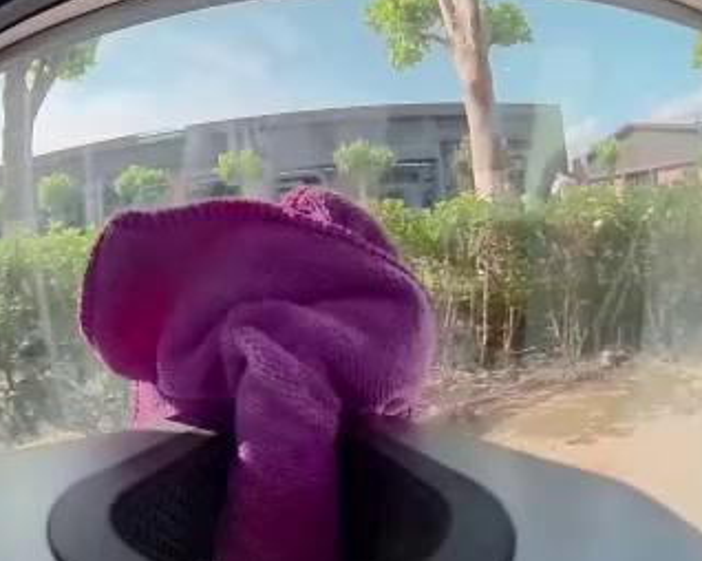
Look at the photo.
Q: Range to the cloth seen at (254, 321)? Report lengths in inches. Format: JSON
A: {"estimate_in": 3.4}
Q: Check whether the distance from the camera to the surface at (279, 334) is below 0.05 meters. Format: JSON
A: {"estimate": false}
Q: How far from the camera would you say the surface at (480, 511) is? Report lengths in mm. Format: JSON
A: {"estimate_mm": 56}
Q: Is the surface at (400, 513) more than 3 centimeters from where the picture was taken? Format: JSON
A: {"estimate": true}
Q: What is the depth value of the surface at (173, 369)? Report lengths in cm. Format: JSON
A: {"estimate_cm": 8.4}
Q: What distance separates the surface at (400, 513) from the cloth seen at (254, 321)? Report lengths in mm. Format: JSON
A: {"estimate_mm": 61}
